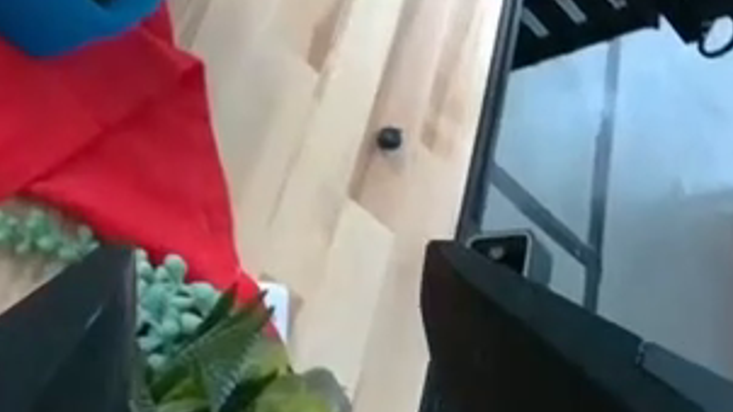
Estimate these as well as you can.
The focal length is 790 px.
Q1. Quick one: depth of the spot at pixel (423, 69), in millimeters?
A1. Looks like 540 millimeters.

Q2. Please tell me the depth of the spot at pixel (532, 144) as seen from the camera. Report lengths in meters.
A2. It's about 2.483 meters away.

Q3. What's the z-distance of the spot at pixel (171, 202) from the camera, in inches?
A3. 14.0 inches, roughly.

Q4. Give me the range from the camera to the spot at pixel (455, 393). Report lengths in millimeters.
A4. Estimated at 100 millimeters.

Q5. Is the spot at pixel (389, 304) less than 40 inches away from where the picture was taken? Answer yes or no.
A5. yes

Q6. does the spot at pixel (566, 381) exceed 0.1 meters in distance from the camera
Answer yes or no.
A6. no

